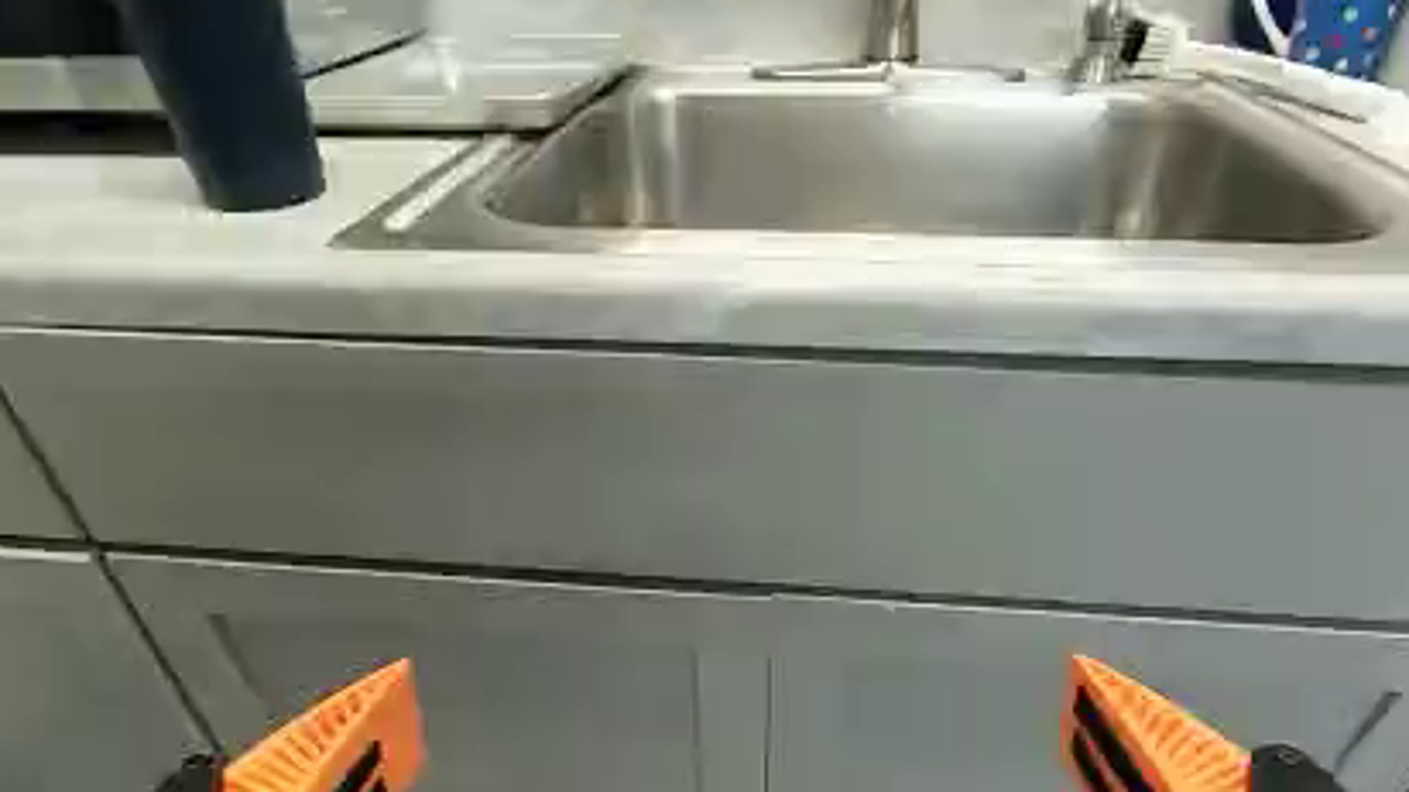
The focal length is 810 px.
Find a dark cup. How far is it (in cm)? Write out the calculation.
Pixel: (207, 29)
Endpoints: (136, 49), (285, 11)
Size in pixels = √((285 - 136)² + (49 - 11)²) = 154 px
Physical size ≈ 7.5 cm
Depth = focal length · physical size / size in pixels = 810 · 7.5 / 154 = 39.4 cm
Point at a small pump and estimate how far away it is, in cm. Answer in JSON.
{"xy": [1105, 36], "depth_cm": 69.6}
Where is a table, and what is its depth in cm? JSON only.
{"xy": [978, 300], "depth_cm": 36.6}
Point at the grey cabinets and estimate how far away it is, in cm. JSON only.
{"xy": [550, 742], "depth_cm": 56.5}
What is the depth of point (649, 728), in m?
0.549
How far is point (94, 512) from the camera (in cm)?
48.8
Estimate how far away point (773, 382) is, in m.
0.394
